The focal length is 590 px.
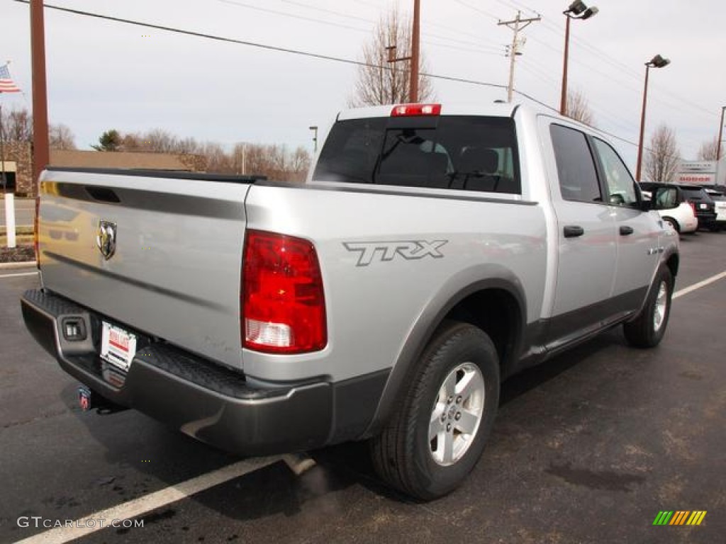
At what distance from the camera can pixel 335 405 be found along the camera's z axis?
6.97 feet

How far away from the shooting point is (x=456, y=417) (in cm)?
281

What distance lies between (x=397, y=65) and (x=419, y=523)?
69.8 feet

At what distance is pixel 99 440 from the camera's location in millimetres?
3326

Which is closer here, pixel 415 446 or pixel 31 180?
pixel 415 446

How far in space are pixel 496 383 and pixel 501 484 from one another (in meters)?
0.49

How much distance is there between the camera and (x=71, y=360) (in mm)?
2697

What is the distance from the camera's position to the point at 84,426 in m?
3.50

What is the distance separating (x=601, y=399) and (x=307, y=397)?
2898mm

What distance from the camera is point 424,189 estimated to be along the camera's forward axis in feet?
11.9

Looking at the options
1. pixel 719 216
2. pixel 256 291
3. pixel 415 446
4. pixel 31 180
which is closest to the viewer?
pixel 256 291

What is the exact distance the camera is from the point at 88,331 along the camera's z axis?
278cm

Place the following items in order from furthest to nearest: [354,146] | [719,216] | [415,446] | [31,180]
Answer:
[31,180] → [719,216] → [354,146] → [415,446]

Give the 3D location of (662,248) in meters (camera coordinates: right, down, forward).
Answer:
(2.59, -0.20, 5.11)

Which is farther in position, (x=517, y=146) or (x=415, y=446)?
(x=517, y=146)

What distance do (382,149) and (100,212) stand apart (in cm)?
192

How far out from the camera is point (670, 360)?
5219 millimetres

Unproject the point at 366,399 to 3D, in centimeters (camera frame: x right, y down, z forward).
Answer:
(1, 48, 223)

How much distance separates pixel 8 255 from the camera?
9.88 metres

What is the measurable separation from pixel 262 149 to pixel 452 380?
63.8m

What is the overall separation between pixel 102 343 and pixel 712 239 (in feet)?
68.6

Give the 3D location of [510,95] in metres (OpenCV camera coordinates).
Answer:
(6.71, -8.04, 27.02)

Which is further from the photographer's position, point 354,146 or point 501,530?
point 354,146
